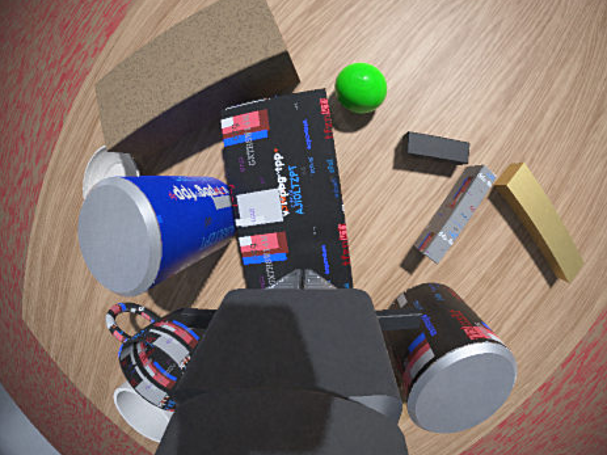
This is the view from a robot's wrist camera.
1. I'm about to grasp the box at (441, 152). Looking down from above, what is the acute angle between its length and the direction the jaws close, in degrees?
6°
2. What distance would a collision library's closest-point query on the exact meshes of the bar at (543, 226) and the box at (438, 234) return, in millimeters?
18 millimeters
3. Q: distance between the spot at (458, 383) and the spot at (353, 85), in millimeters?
198 millimeters
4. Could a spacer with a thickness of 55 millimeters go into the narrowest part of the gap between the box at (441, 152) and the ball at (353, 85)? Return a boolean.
false
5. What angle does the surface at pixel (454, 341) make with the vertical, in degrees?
0°
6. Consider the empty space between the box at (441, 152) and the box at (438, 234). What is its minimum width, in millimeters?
7 millimeters
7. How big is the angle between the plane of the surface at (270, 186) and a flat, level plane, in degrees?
0°
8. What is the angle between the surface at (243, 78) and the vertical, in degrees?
0°
